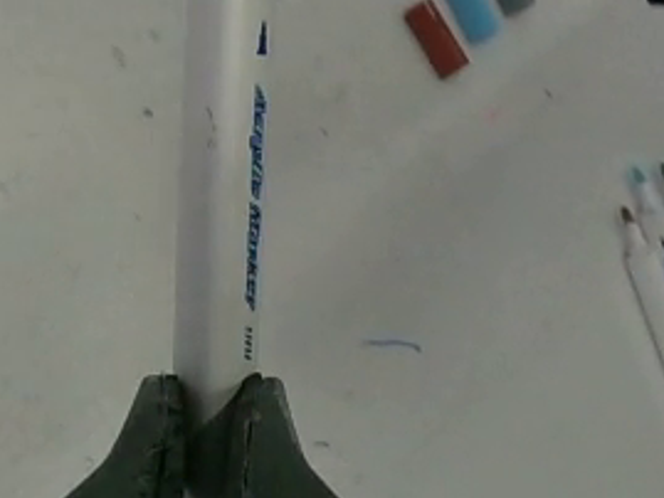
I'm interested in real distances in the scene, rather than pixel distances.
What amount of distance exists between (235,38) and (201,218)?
2.5 cm

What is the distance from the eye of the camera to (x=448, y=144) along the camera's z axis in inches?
14.54

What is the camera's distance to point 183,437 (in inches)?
4.37

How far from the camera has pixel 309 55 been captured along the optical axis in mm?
344

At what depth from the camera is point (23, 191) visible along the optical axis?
0.923 ft

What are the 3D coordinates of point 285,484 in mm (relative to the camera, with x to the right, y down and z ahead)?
(-5, 24, 97)

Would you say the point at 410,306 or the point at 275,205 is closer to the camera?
the point at 275,205

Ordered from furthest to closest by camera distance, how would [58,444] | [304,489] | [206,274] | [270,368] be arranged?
[270,368], [58,444], [206,274], [304,489]

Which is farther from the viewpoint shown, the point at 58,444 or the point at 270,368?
the point at 270,368

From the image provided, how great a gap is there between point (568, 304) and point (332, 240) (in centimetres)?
10.9

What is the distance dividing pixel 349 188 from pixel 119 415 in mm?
115

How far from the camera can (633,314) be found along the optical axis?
403 millimetres

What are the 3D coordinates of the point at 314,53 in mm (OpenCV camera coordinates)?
(-6, -71, 345)

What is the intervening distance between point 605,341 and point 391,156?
0.119 metres

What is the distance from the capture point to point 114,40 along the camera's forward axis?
30.6cm

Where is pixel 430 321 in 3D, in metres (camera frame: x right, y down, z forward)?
(0.035, 0.026, 0.349)

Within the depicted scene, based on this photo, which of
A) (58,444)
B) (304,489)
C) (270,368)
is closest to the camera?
(304,489)

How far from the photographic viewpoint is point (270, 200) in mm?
324

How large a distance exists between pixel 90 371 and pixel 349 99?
0.137m

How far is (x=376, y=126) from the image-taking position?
353 millimetres

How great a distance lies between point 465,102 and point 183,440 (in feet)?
0.944

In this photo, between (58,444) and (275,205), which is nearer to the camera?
(58,444)

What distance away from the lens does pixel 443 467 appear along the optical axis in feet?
1.113
